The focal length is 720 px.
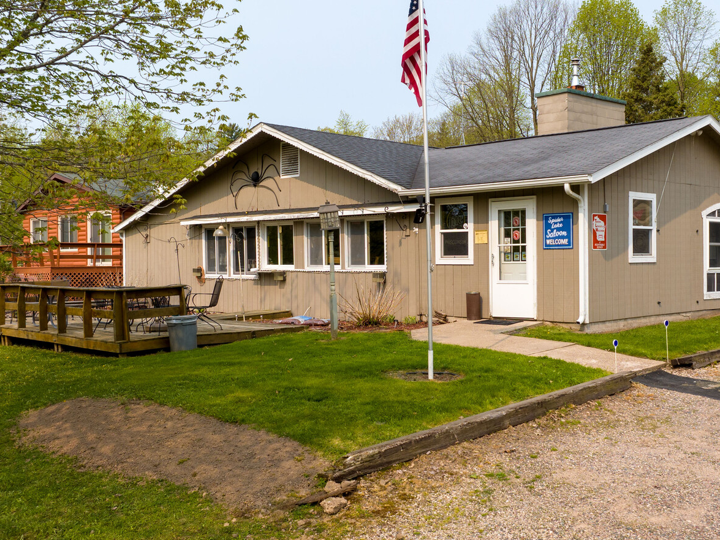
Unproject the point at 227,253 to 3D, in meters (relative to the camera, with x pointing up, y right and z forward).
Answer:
(0.43, -3.43, 19.17)

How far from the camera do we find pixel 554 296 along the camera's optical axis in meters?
13.1

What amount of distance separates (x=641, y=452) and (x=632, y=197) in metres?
8.15

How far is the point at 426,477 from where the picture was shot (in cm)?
613

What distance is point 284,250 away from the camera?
1761cm

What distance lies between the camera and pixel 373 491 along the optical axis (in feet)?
19.3

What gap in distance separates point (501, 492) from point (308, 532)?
5.30ft

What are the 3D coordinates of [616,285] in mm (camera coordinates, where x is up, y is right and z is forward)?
(-305, 4892, 13359)

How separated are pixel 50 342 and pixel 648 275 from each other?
1191cm

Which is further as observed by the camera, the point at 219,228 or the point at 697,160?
the point at 219,228

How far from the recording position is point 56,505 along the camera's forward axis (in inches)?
236

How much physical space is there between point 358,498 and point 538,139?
1342 cm

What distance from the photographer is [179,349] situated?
1267cm

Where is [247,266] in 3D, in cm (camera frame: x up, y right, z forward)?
(8, -283, 1865)

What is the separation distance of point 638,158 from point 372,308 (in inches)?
239

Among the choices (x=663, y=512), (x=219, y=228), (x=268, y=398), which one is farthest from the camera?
(x=219, y=228)

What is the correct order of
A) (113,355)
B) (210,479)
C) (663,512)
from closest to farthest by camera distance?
(663,512) → (210,479) → (113,355)

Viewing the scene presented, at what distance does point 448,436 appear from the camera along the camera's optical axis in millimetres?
6856

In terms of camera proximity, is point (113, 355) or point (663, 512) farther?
point (113, 355)

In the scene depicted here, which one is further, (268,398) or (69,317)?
(69,317)

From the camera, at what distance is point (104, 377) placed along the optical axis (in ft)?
34.0

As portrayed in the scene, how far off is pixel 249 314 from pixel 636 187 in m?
9.71

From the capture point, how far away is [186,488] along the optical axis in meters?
6.05
